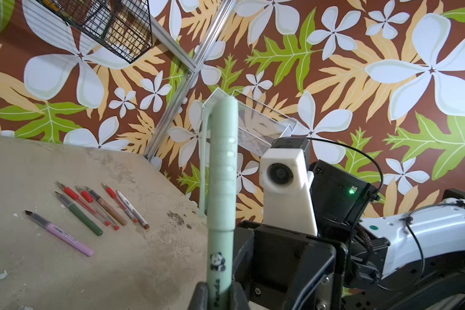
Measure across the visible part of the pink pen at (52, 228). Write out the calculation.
True span ≈ 12.4 cm
Edges: (25, 210), (92, 254)
Span in pixels = √((92 − 25)² + (254 − 210)²) = 80 px
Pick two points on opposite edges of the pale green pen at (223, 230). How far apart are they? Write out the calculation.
True span ≈ 1.1 cm
Edges: (208, 230), (233, 230)
Span in pixels = 233 − 208 = 25 px
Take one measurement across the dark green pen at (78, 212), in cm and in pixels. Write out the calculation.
True span ≈ 12.1 cm
Edges: (57, 192), (101, 235)
Span in pixels = √((101 − 57)² + (235 − 192)²) = 62 px
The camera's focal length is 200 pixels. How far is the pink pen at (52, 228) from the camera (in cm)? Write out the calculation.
Depth = focal length × true span / span in pixels = 200 × 12.4 / 80 = 31.0 cm
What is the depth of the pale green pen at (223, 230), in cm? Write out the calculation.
Depth = focal length × true span / span in pixels = 200 × 1.1 / 25 = 8.8 cm
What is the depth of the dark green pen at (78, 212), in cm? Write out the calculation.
Depth = focal length × true span / span in pixels = 200 × 12.1 / 62 = 39.0 cm
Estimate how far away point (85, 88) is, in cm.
55.5
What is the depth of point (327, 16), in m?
0.63
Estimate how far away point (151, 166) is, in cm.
79.2
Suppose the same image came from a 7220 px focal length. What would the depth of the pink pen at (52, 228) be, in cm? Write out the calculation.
Depth = focal length × true span / span in pixels = 7220 × 12.4 / 80 = 1119.1 cm
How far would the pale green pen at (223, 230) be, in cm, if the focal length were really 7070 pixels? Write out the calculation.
Depth = focal length × true span / span in pixels = 7070 × 1.1 / 25 = 311.1 cm
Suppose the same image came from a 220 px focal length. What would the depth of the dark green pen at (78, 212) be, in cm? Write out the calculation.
Depth = focal length × true span / span in pixels = 220 × 12.1 / 62 = 42.9 cm
